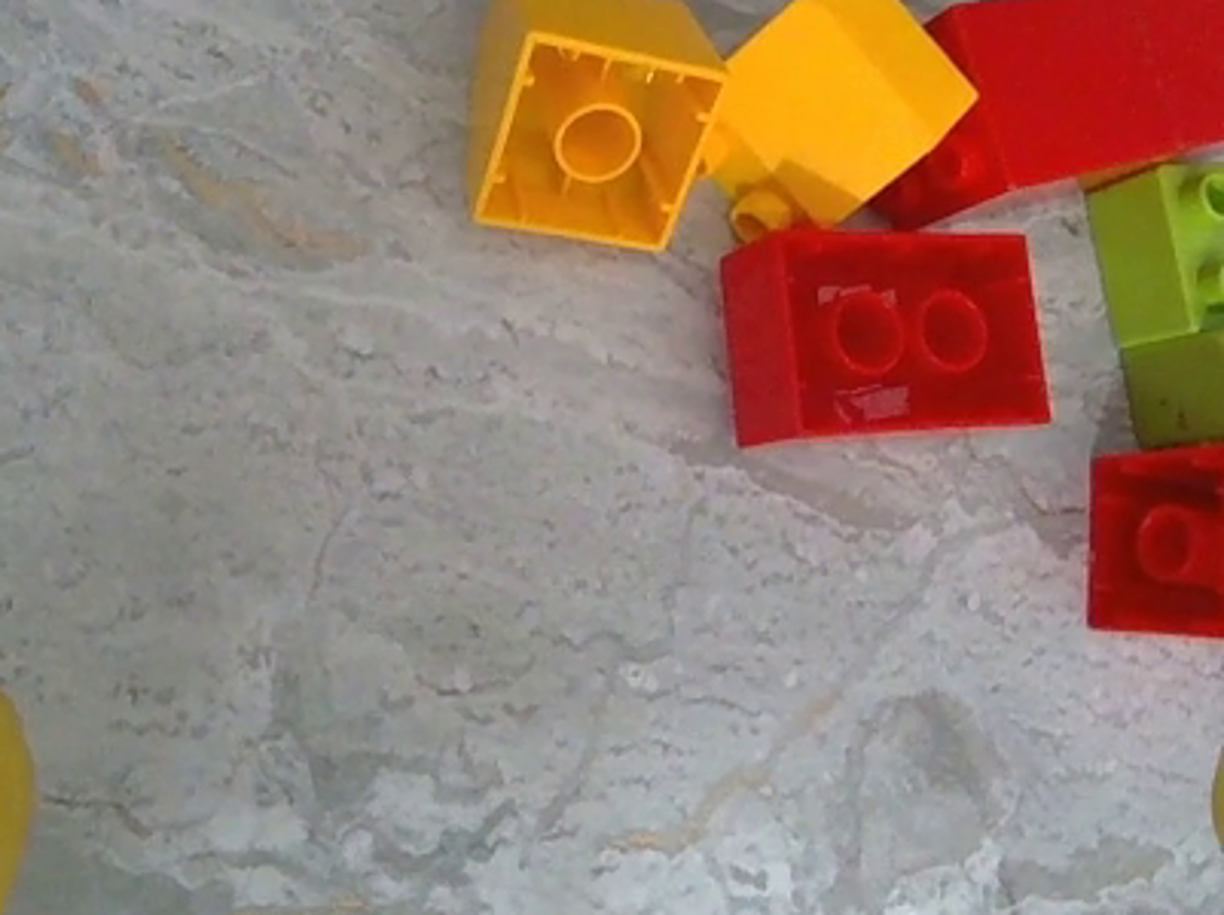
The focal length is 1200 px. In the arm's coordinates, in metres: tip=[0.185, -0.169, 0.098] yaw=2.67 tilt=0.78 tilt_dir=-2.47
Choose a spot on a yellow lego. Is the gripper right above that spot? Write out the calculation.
Yellow lego: pixel (599, 77)
Going straight down, the gripper lands at: (391, 691)
Offset right in the image ≈ 0.022 m
Offset up in the image ≈ 0.087 m
Image right, in the arm's axes = (cos(yaw), sin(yaw)) = (cos(2.67), sin(2.67)) = (-0.891, 0.454)
Image up, in the arm's axes = (-sin(yaw), cos(yaw)) = (-0.454, -0.891)
Move = offset right * image right + offset up * image up = 0.022 * (-0.891, 0.454) + 0.087 * (-0.454, -0.891) = (-0.059, -0.068) m
Target = tip + move = (0.185, -0.169) + (-0.059, -0.068) = (0.126, -0.237) m
Length of the move = sqrt((-0.059)^2 + (-0.068)^2) = 0.090 m
Lined up (within 0.02 m)? 0.090 >= 0.02, so no
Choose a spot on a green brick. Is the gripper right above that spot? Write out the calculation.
Green brick: pixel (1195, 239)
Going straight down, the gripper lands at: (391, 691)
Offset right in the image ≈ 0.139 m
Offset up in the image ≈ 0.077 m
Image right, in the arm's axes = (cos(yaw), sin(yaw)) = (cos(2.67), sin(2.67)) = (-0.891, 0.454)
Image up, in the arm's axes = (-sin(yaw), cos(yaw)) = (-0.454, -0.891)
Move = offset right * image right + offset up * image up = 0.139 * (-0.891, 0.454) + 0.077 * (-0.454, -0.891) = (-0.159, -0.006) m
Target = tip + move = (0.185, -0.169) + (-0.159, -0.006) = (0.026, -0.175) m
Length of the move = sqrt((-0.159)^2 + (-0.006)^2) = 0.159 m
Lined up (within 0.02 m)? 0.159 >= 0.02, so no
